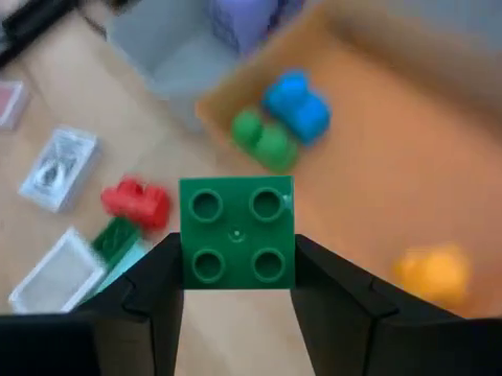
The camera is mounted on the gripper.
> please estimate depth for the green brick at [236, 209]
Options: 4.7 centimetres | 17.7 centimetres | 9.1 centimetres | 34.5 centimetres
9.1 centimetres
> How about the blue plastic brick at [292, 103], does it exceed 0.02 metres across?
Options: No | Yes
Yes
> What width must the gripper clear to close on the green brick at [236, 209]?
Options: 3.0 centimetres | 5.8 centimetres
3.0 centimetres
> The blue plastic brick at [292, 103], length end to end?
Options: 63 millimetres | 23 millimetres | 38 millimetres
63 millimetres
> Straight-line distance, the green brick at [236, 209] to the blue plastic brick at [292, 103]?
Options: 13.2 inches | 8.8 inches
8.8 inches
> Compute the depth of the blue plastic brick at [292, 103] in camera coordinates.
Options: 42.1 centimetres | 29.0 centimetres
29.0 centimetres
